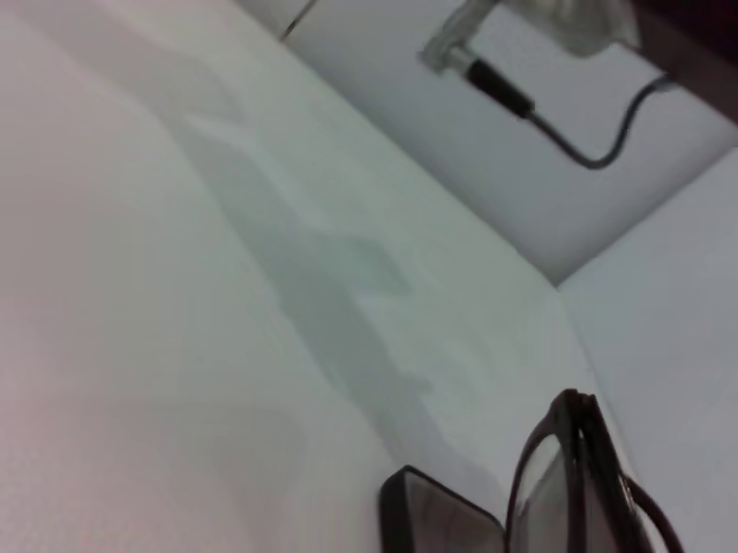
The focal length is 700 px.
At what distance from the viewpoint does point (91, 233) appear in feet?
0.86

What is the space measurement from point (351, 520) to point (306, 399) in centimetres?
5.3

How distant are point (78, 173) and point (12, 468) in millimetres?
134

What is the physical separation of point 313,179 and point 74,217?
0.20 metres

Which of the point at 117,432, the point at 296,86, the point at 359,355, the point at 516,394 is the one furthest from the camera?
the point at 296,86

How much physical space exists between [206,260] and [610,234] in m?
0.47

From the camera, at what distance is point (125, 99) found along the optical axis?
342mm

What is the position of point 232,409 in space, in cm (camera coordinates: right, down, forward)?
(-5.3, 4.8, 25.6)

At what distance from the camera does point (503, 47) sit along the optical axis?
0.58 metres

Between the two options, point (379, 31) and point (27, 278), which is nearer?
point (27, 278)

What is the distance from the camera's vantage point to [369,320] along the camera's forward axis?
0.37m

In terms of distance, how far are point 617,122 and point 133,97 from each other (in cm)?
42.7

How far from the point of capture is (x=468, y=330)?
462mm

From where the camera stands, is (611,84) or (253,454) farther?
(611,84)

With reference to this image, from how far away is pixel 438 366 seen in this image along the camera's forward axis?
39.5 centimetres

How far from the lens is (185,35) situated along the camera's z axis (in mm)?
441

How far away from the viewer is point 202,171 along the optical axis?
35.1cm

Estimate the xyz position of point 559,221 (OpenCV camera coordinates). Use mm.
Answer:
(174, -54, 667)

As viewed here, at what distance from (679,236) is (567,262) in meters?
0.11

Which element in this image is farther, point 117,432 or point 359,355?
point 359,355

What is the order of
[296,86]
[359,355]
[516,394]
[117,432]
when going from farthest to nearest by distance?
[296,86] → [516,394] → [359,355] → [117,432]

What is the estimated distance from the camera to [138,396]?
0.23 meters

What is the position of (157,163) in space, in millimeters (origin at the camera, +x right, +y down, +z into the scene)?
(-102, -54, 325)
